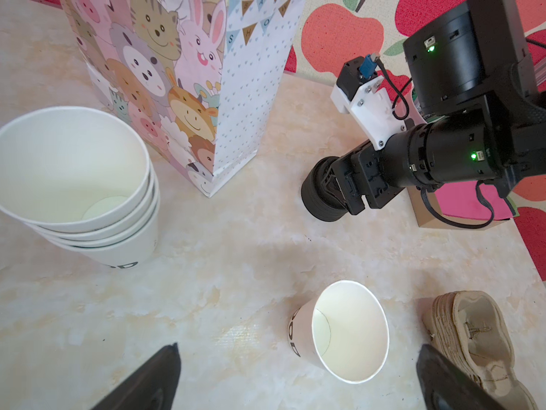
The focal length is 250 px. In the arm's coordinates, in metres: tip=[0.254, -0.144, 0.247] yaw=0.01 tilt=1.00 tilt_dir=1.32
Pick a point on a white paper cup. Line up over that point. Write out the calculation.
White paper cup: at (338, 327)
Going straight down, the gripper lands at: (223, 353)
Gap right in the image ≈ 0.141 m
Gap up in the image ≈ 0.028 m
Image right, in the arm's axes = (cos(yaw), sin(yaw)) = (cos(0.01), sin(0.01)) = (1.000, 0.010)
Image up, in the arm's axes = (-sin(yaw), cos(yaw)) = (-0.010, 1.000)
Move = gap right × image right + gap up × image up = 0.141 × (1.000, 0.010) + 0.028 × (-0.010, 1.000) = (0.141, 0.029) m
Goal = tip + move = (0.254, -0.144) + (0.141, 0.029) = (0.395, -0.115) m
Length of the move = √(0.141² + 0.029²) = 0.144 m
Already lined up (within 0.02 m)? 0.144 ≥ 0.02, so no
